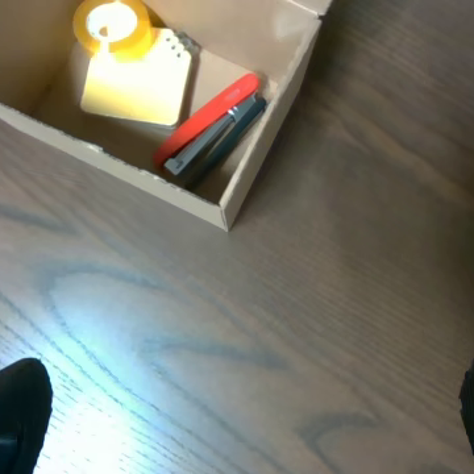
(1) I need to point straight at the yellow notepad near (x=133, y=90). How much left/right, how much up/down? No need to be exact. Answer in a sentence.
Solution: To aim the arm at the yellow notepad near (x=133, y=90), jog it 9 cm left and 4 cm up.
(2) Project the fingertip-to-yellow tape roll near (x=113, y=30) vector onto the approach axis: how long is it? No need to be exact. Answer in a sentence.
Solution: The fingertips would come level with the yellow tape roll near (x=113, y=30) after a forward move of 30 cm.
(3) Depth to the yellow notepad near (x=133, y=90), please. No need to be exact. Answer in a sentence.
Solution: Relative to the camera, the yellow notepad near (x=133, y=90) sits at a depth of 34 cm.
(4) How should I move — left/right, up/down — so the gripper aims at the yellow tape roll near (x=113, y=30)? No need to be exact. Answer in a sentence.
Solution: To point right at the yellow tape roll near (x=113, y=30), I need to shift 11 cm left and 8 cm up.
